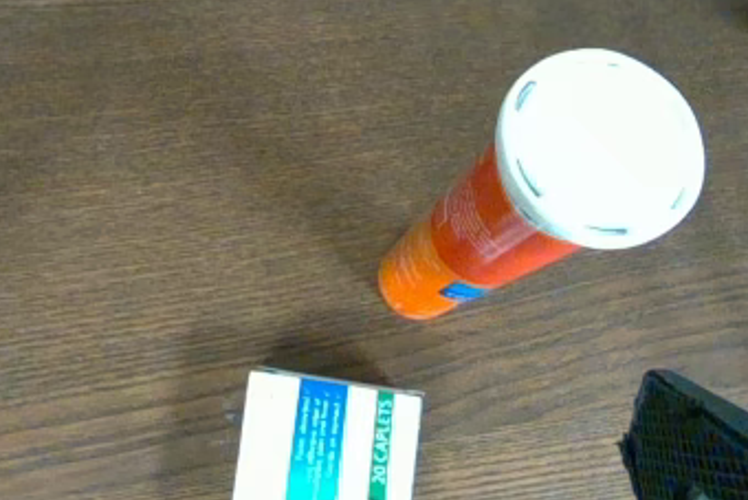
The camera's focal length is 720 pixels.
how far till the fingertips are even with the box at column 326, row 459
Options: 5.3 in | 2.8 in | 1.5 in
2.8 in
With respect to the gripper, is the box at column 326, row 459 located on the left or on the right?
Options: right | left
right
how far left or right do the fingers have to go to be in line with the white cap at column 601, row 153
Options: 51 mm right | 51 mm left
51 mm right
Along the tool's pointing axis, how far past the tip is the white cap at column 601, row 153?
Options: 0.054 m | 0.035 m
0.035 m
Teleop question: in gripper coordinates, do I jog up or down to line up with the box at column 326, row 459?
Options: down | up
down
